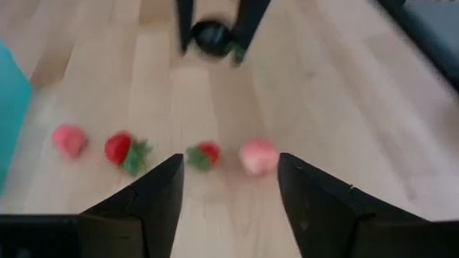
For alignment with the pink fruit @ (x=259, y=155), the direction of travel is right.
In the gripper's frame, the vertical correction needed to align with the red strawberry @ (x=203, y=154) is 46 millimetres down.
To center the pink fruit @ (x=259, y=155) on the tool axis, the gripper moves 33 millimetres right and 41 millimetres down.
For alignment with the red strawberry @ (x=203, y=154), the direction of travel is left.
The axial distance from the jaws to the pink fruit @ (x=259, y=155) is 91 millimetres.
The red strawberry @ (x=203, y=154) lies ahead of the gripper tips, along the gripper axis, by 103 millimetres.
